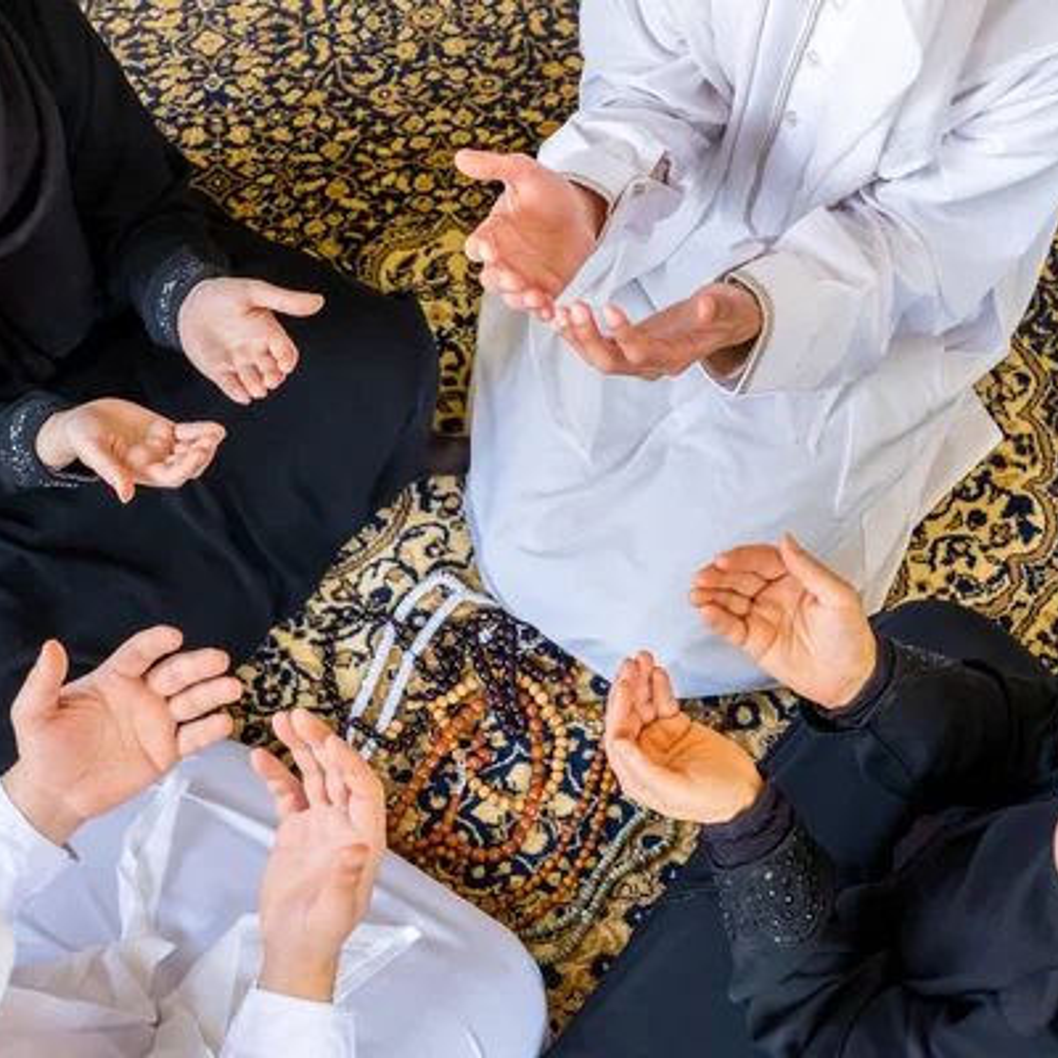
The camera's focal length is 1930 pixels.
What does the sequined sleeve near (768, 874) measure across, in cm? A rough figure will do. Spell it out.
Ten centimetres.
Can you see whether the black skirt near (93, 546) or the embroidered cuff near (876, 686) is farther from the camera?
The black skirt.
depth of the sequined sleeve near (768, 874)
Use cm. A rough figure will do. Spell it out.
One hundred forty-five centimetres.
